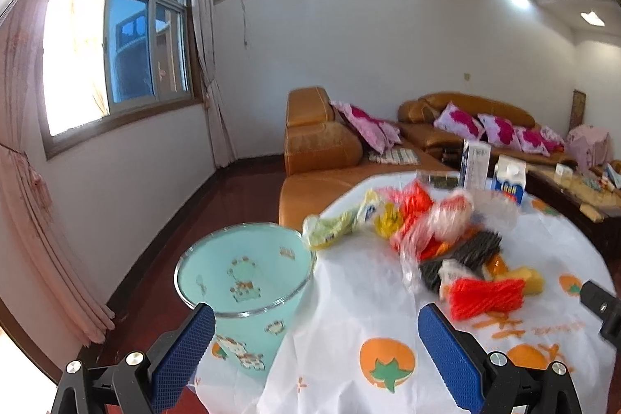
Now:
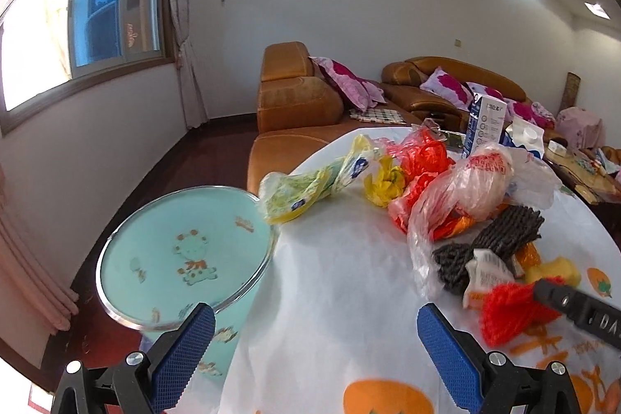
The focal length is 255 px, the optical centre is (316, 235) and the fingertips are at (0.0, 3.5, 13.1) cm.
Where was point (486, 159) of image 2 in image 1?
[451, 202]
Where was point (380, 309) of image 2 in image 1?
[382, 299]
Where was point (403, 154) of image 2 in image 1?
[402, 200]
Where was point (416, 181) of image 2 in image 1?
[408, 219]
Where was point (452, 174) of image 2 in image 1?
[429, 214]
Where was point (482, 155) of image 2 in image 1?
[449, 199]
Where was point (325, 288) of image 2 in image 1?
[348, 289]
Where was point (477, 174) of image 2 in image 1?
[444, 213]
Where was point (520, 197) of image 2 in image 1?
[485, 224]
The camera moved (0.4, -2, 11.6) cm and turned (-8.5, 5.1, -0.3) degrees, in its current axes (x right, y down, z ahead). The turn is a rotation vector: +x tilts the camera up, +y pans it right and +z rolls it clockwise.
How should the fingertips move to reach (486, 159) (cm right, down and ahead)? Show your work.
Match in image 1: (451, 202)
Lens distortion: too large to triangulate
Depth ~ 16.5 cm
Right of the camera ~ 13.7 cm
Down from the camera ~ -6.1 cm
Offset = (right, down, depth) - fingertips = (13.7, -6.1, 16.5) - (0.0, 3.5, 13.1) = (13.7, -9.6, 3.4) cm
Would the fingertips close on that exact spot? no
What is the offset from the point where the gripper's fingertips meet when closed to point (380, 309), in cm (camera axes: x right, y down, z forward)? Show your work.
Match in image 1: (382, 299)
Lens distortion: small
Without the rotation = (382, 299) rotated by (8.5, -5.1, 0.3) degrees = (357, 259)
Parallax in y = 259 - 309 = -50 px
Pixels from centre = 259 - 235 = 24 px
Depth = (focal length * move down - pixels from centre * move ahead) / parallax = (255 * (-2) - 24 * 11.6) / (-50) = (-510 - 278.4) / (-50) = -788.4 / (-50) = 15.8 cm
Right of the camera ~ 4.2 cm
Down from the camera ~ 4.9 cm
Offset = (right, down, depth) - fingertips = (4.2, 4.9, 15.8) - (0.0, 3.5, 13.1) = (4.2, 1.4, 2.7) cm
Would the fingertips close on that exact spot? no
